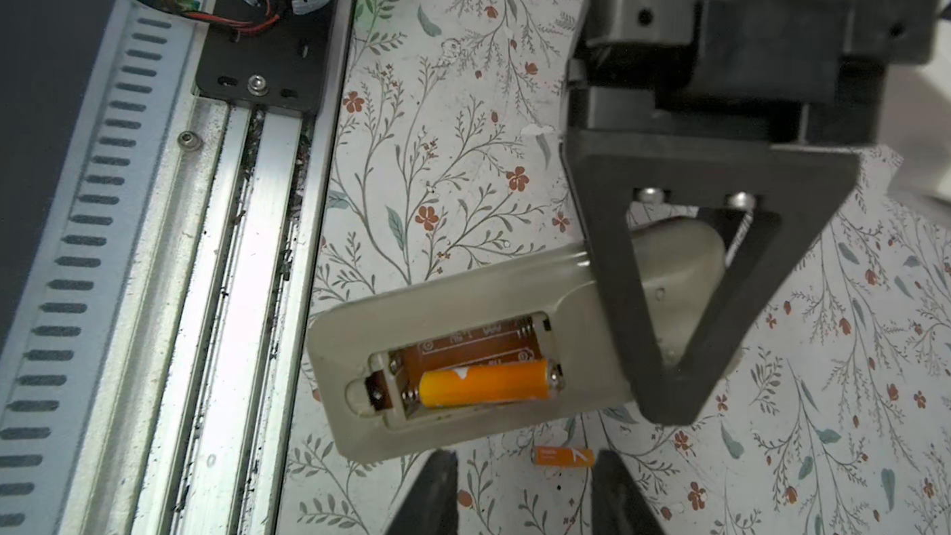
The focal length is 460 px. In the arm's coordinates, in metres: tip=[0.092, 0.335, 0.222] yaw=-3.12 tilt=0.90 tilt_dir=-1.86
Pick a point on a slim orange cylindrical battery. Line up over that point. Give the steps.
Slim orange cylindrical battery: pixel (496, 382)
Where the gripper would land: (397, 433)
Gap right in the image ≈ 0.001 m
Gap up in the image ≈ 0.018 m
Image right, in the arm's axes = (cos(yaw), sin(yaw)) = (cos(-3.12), sin(-3.12)) = (-1.000, -0.022)
Image up, in the arm's axes = (-sin(yaw), cos(yaw)) = (0.022, -1.000)
Move = gap right × image right + gap up × image up = 0.001 × (-1.000, -0.022) + 0.018 × (0.022, -1.000) = (-0.001, -0.018) m
Target = tip + move = (0.092, 0.335) + (-0.001, -0.018) = (0.091, 0.317) m
Distance to move = √((-0.001)² + (-0.018)²) = 0.018 m
Lined up before the move (within 0.02 m)? 0.018 < 0.02, so yes
